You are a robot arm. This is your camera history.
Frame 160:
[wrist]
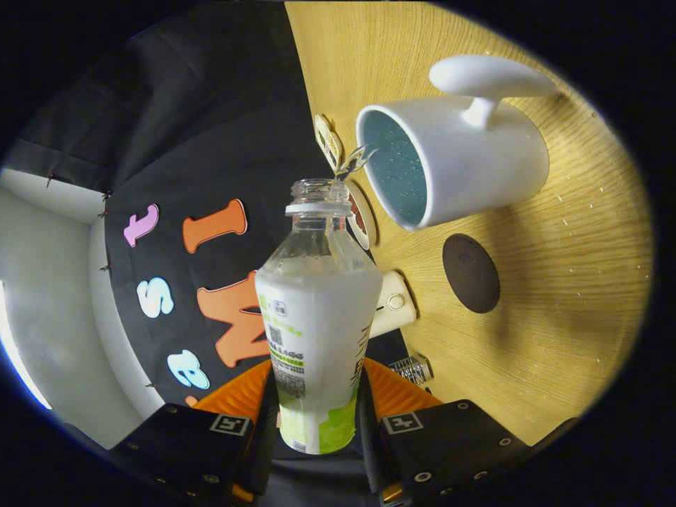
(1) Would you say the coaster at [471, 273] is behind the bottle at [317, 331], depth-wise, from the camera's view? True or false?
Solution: True.
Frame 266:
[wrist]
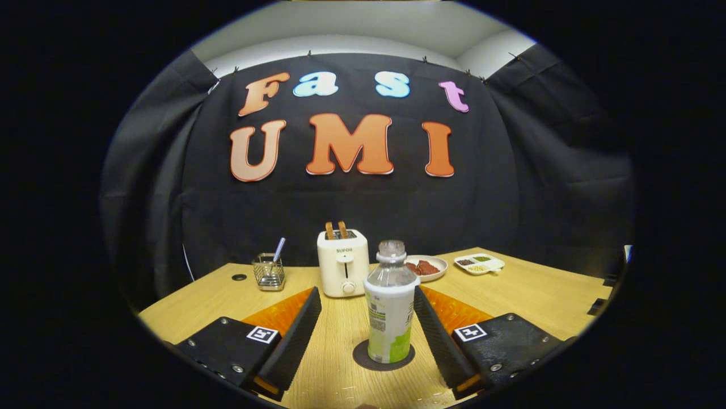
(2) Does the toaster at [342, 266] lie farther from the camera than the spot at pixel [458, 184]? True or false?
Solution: False.
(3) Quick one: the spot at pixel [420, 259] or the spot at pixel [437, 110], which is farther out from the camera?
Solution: I think the spot at pixel [437, 110].
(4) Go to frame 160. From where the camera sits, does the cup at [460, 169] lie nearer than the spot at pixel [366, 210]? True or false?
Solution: True.
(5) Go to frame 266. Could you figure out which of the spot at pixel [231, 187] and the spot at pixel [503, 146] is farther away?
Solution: Probably the spot at pixel [503, 146].
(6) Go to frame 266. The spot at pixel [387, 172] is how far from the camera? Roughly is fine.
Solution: Roughly 0.68 m from the viewpoint.
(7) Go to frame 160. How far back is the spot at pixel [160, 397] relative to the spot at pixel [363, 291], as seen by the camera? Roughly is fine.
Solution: By about 0.65 m.
